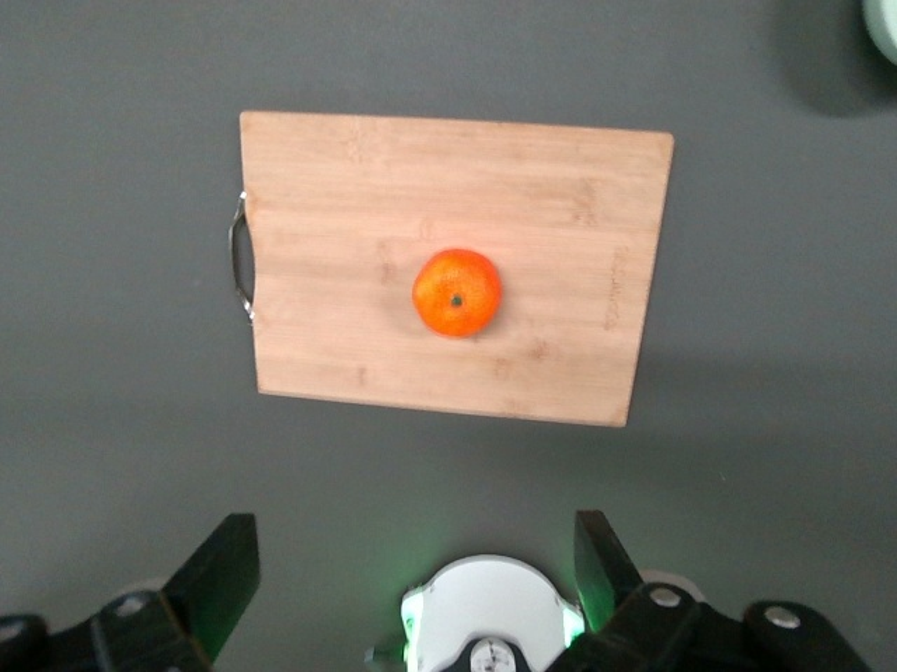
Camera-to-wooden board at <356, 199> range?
Roughly 431 mm
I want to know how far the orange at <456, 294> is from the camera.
Roughly 391 mm
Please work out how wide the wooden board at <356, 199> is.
Roughly 324 mm
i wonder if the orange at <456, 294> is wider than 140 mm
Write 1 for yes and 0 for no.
0
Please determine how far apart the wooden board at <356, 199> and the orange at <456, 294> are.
Roughly 119 mm
